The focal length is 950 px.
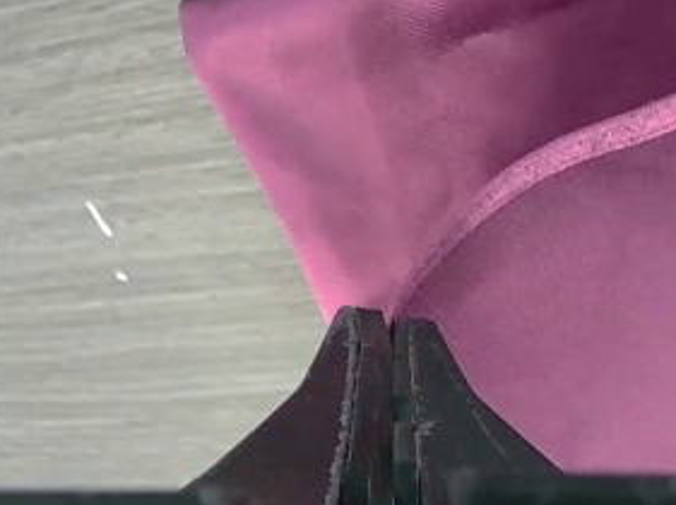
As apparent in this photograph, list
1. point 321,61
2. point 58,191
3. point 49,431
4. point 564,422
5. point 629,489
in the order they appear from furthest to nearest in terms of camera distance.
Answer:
point 49,431
point 58,191
point 564,422
point 321,61
point 629,489

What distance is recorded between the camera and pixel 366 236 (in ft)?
0.763

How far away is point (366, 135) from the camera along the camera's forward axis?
22.0 centimetres

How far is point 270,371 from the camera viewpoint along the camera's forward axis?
26.8cm

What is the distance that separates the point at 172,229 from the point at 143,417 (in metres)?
0.067

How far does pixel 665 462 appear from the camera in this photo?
0.228m

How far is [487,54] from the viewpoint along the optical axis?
0.204 metres

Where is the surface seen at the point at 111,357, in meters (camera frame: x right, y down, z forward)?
(-0.066, 0.031, 0.285)

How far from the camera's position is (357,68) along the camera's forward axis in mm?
211

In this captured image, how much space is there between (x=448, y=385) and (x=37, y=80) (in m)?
0.180

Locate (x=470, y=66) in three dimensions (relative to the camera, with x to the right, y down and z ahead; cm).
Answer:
(2.9, -4.1, 20.6)

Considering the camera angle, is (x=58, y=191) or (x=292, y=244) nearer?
(x=292, y=244)

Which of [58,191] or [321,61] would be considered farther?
[58,191]

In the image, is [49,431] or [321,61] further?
[49,431]

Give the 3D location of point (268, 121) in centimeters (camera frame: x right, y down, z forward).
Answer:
(-1.6, -3.0, 21.8)

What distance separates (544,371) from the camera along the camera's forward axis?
22.7 cm

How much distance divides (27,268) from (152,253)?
0.043 m

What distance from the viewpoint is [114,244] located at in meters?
0.267

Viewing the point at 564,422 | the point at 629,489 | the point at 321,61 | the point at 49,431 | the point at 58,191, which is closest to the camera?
the point at 629,489

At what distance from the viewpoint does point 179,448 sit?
29.3cm

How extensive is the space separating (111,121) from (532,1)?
0.377ft

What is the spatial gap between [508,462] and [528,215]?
136mm
